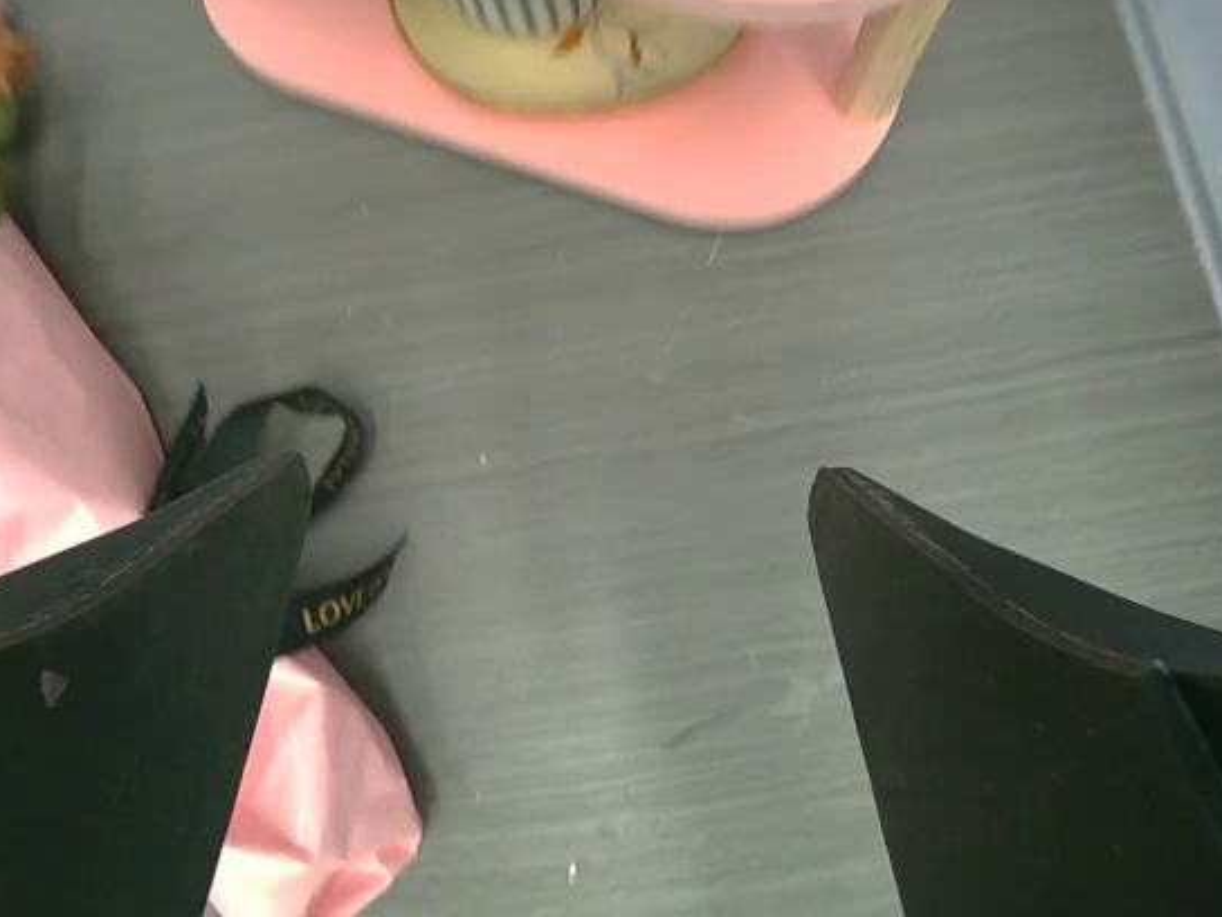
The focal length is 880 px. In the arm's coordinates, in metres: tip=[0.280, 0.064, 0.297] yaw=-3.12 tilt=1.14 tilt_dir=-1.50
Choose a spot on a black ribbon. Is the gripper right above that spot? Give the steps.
Black ribbon: at (203, 455)
Going straight down, the gripper lands at: (624, 566)
Offset right in the image: about -0.195 m
Offset up in the image: about 0.048 m
Image right, in the arm's axes = (cos(yaw), sin(yaw)) = (cos(-3.12), sin(-3.12)) = (-1.000, -0.022)
Image up, in the arm's axes = (-sin(yaw), cos(yaw)) = (0.022, -1.000)
Move = offset right * image right + offset up * image up = -0.195 * (-1.000, -0.022) + 0.048 * (0.022, -1.000) = (0.196, -0.044) m
Goal = tip + move = (0.280, 0.064) + (0.196, -0.044) = (0.476, 0.020) m
Length of the move = sqrt(0.196^2 + (-0.044)^2) = 0.201 m
Lined up (within 0.02 m)? 0.201 >= 0.02, so no
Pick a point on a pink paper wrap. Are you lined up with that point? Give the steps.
Pink paper wrap: at (5, 446)
Going straight down, the gripper lands at: (624, 566)
Offset right in the image: about -0.237 m
Offset up in the image: about 0.039 m
Image right, in the arm's axes = (cos(yaw), sin(yaw)) = (cos(-3.12), sin(-3.12)) = (-1.000, -0.022)
Image up, in the arm's axes = (-sin(yaw), cos(yaw)) = (0.022, -1.000)
Move = offset right * image right + offset up * image up = -0.237 * (-1.000, -0.022) + 0.039 * (0.022, -1.000) = (0.238, -0.034) m
Goal = tip + move = (0.280, 0.064) + (0.238, -0.034) = (0.518, 0.030) m
Length of the move = sqrt(0.238^2 + (-0.034)^2) = 0.240 m
Lined up (within 0.02 m)? 0.240 >= 0.02, so no
